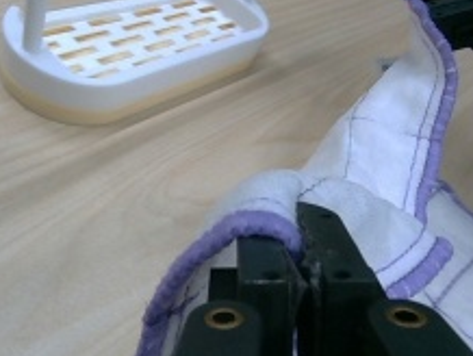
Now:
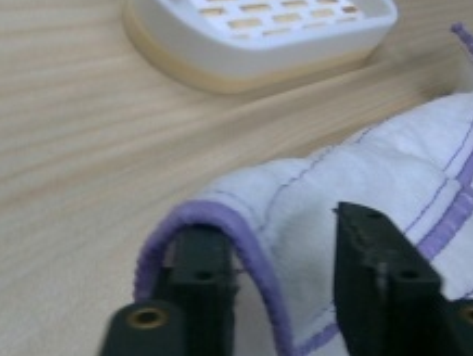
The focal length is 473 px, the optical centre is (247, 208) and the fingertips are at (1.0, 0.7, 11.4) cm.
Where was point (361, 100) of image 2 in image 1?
[238, 110]
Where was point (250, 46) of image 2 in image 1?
[115, 81]
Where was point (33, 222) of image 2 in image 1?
out of view
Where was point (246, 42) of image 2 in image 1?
[113, 76]
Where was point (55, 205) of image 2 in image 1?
out of view
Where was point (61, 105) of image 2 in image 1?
out of view
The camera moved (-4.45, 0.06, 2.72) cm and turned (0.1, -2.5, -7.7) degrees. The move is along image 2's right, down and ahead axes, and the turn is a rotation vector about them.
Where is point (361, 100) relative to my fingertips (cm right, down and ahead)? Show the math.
Match in image 1: (238, 110)
Lens distortion: small
With the camera's turn undone = (238, 110) rotated by (-0.1, 2.5, 7.7) degrees = (272, 112)
Disparity in x = 272 - 361 = -89 px
Pixels from centre = 272 - 247 = 25 px
Depth = (focal length * move right - pixels from centre * move ahead) / disparity = (473 * (-4.45) - 25 * 2.72) / (-89) = (-2104.85 - 68) / (-89) = -2172.85 / (-89) = 24.4 cm
Right of the camera = (x - centre x) * depth / focal length = (361 - 247) * 24.4 / 473 = 5.9 cm
Down from the camera = (y - centre y) * depth / focal length = (100 - 208) * 24.4 / 473 = -5.6 cm
Offset = (right, down, depth) - fingertips = (5.9, -5.6, 24.4) - (1.0, 0.7, 11.4) = (4.9, -6.3, 13.0) cm
If I closed now, would that point be between the fingertips? no
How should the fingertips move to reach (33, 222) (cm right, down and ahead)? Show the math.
Match in image 1: out of view, so can't triangulate
Estimated depth ~ 12.7 cm
Right of the camera = (x - centre x) * depth / focal length = (33 - 247) * 12.7 / 473 = -5.7 cm
Down from the camera = (y - centre y) * depth / focal length = (222 - 208) * 12.7 / 473 = 0.4 cm
Offset = (right, down, depth) - fingertips = (-5.7, 0.4, 12.7) - (1.0, 0.7, 11.4) = (-6.7, -0.3, 1.3) cm
If I closed now, would that point be between the fingertips? no
